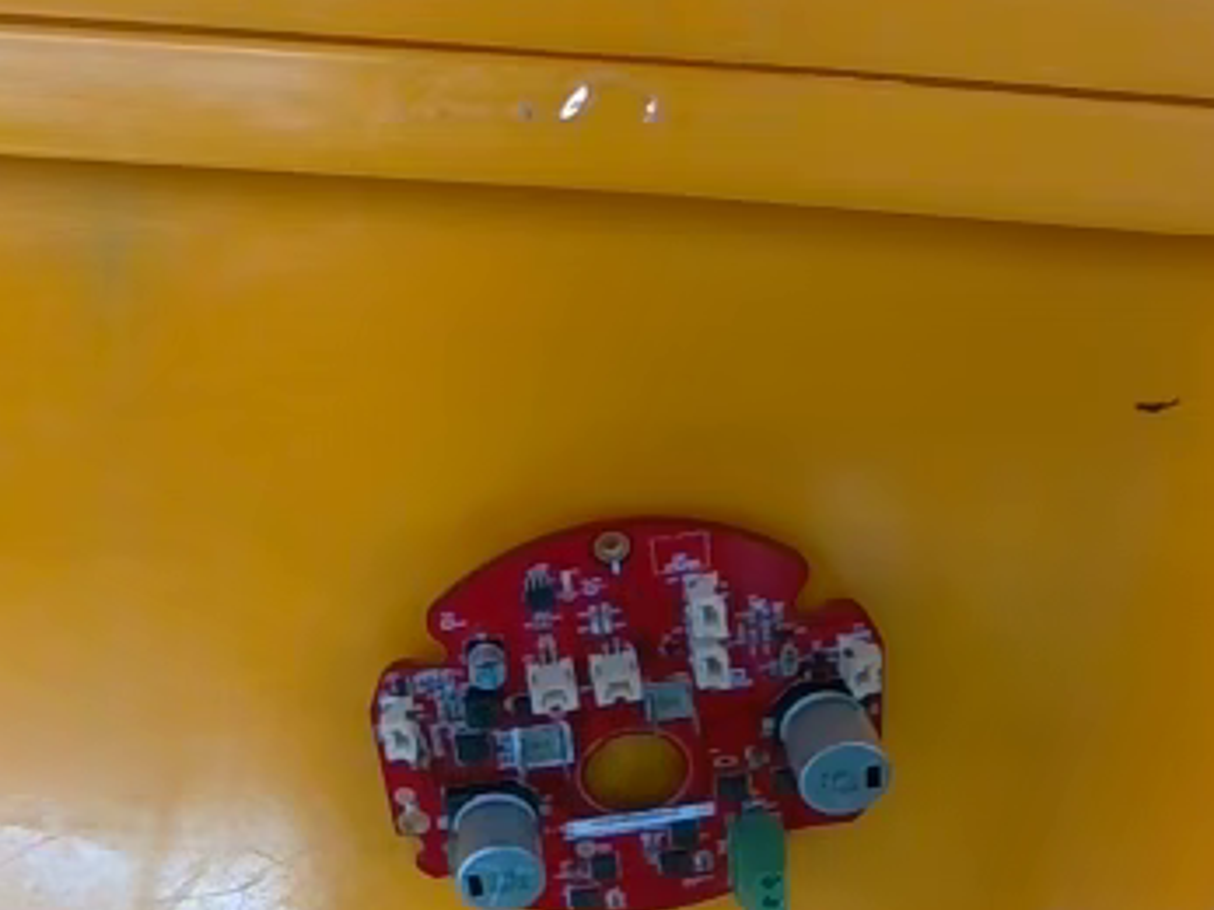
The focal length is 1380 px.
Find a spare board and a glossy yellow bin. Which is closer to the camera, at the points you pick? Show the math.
Spare board: pixel (631, 719), depth ≈ 24.9 cm
Glossy yellow bin: pixel (467, 5), depth ≈ 15.7 cm
Comparison: 15.7 < 24.9
Closer to the camera: glossy yellow bin
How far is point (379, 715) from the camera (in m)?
0.245
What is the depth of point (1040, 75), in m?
0.160
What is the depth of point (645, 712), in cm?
24.7
